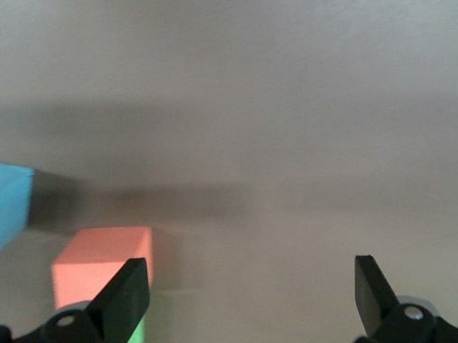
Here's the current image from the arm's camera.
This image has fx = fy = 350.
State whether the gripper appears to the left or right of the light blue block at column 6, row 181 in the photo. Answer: right
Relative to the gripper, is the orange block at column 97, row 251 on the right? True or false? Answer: False
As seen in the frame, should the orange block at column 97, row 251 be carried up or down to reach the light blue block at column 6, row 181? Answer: up
